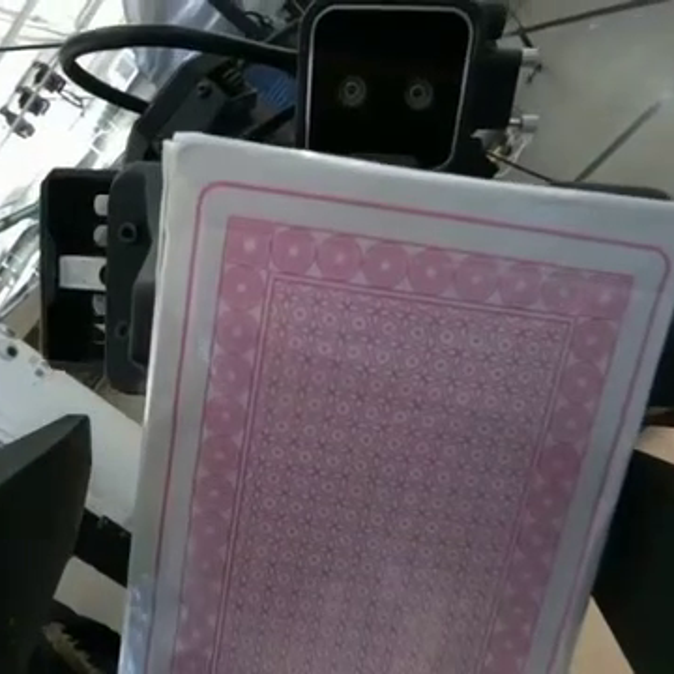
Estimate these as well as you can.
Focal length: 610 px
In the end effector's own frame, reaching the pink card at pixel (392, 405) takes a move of 0.01 meters right, 0.02 meters up and 0.02 meters back.
